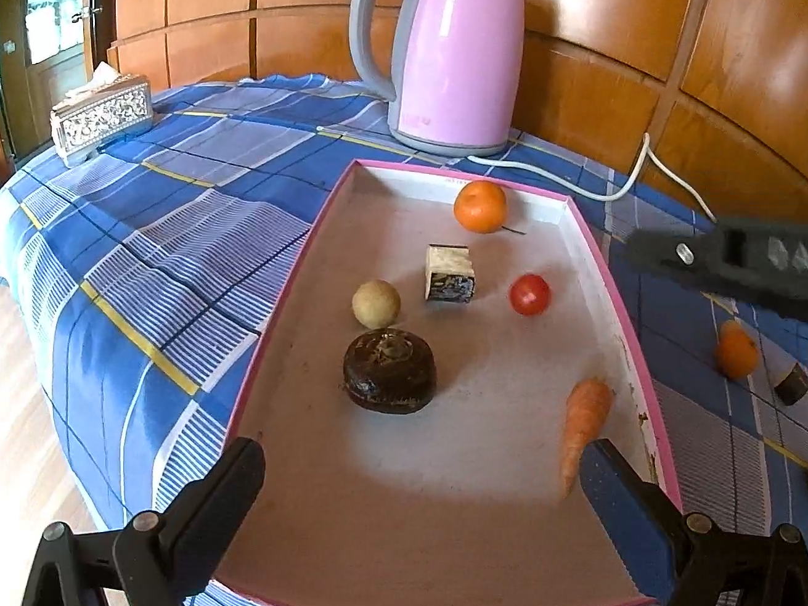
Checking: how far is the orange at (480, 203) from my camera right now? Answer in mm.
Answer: 253 millimeters
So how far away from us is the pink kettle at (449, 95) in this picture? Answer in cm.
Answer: 33 centimeters
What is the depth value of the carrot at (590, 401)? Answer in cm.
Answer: 16 centimeters
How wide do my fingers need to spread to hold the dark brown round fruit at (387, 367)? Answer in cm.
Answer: 4 centimeters
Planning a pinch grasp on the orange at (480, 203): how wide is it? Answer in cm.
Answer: 4 centimeters
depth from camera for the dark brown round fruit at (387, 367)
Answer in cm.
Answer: 16 centimeters
